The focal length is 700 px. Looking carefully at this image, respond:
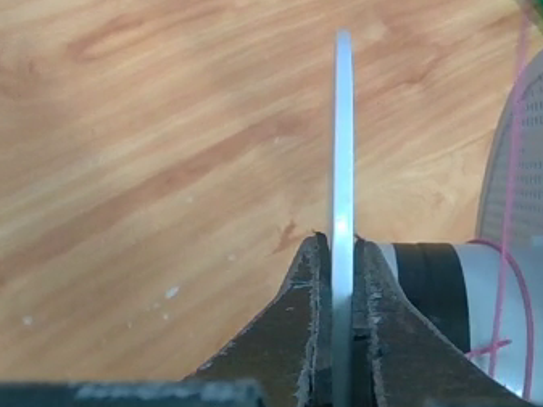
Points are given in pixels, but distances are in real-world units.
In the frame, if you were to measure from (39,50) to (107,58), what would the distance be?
0.120 feet

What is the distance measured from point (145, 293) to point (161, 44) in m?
0.16

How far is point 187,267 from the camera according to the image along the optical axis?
1.260ft

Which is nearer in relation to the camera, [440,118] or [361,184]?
[361,184]

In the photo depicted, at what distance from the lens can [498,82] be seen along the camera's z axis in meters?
0.51

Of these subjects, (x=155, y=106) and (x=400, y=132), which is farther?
(x=400, y=132)

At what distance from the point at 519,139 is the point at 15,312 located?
0.25m

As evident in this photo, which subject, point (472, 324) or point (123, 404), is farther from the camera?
point (472, 324)

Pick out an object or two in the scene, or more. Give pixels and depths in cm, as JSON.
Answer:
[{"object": "hub", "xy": [445, 288], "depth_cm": 17.9}]

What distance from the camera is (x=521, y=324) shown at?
0.561ft

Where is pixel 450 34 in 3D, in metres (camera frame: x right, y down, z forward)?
(0.136, -0.129, 0.515)

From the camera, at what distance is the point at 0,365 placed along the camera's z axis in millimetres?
340

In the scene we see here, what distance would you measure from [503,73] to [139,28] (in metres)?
0.27

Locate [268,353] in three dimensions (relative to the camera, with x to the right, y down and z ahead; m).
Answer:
(0.000, 0.019, 0.088)

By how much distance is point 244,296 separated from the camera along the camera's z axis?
0.39 metres

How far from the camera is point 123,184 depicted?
392 mm

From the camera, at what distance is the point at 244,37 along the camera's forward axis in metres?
0.46

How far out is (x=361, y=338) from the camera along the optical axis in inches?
3.65
